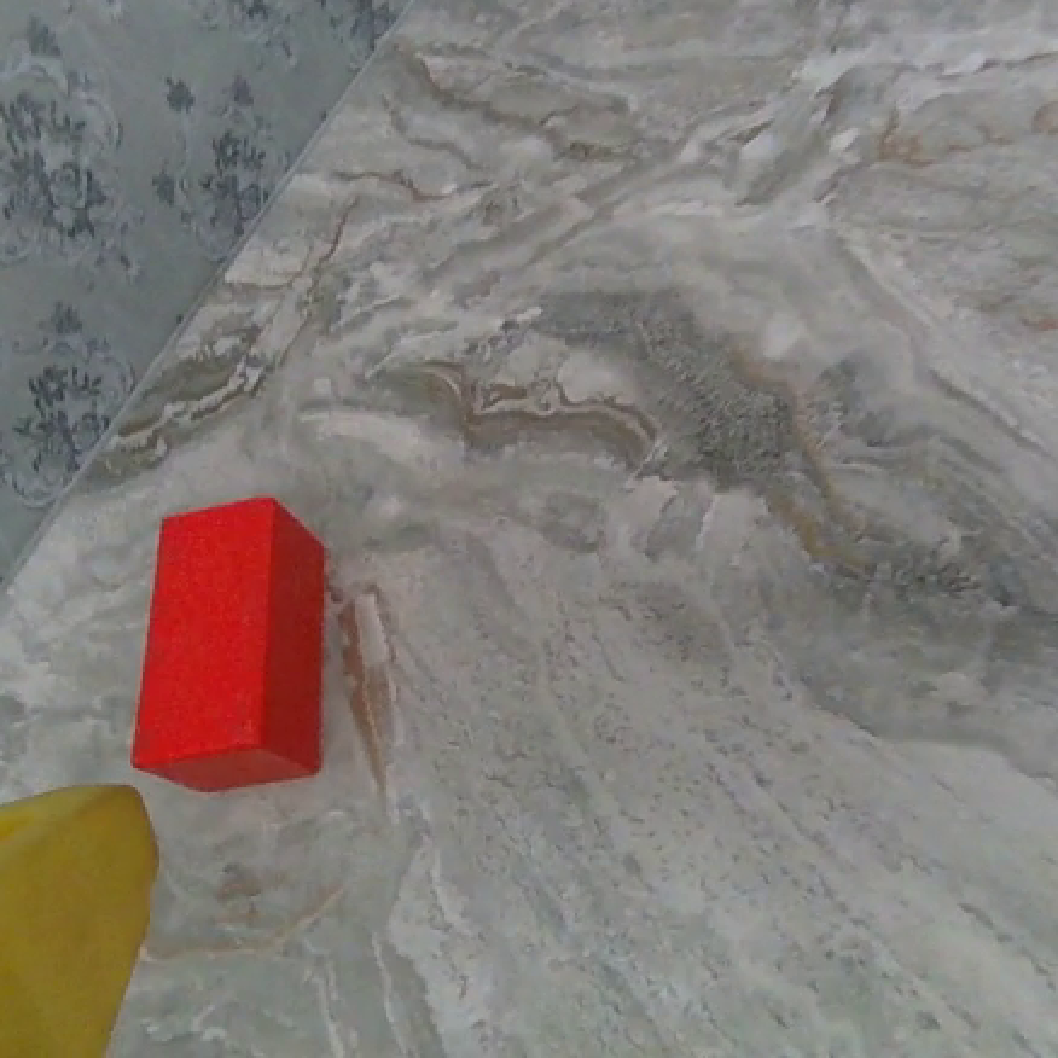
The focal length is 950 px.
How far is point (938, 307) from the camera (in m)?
0.25
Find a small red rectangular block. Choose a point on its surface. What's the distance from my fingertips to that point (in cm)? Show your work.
Where the fingertips would meet: at (619, 836), depth ≈ 9.3 cm
Small red rectangular block: at (233, 643), depth ≈ 20.6 cm
Forward = object depth − fingertip depth = 20.6 − 9.3 = 11.3 cm
Right of the fingertips ≈ -8.3 cm
Down from the fingertips ≈ 0.1 cm
Total distance = √(forward² + right² + down²) = √(11.3² + (-8.3)² + 0.1²) = 14.0 cm
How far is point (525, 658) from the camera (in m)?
0.22
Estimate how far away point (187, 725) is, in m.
0.20
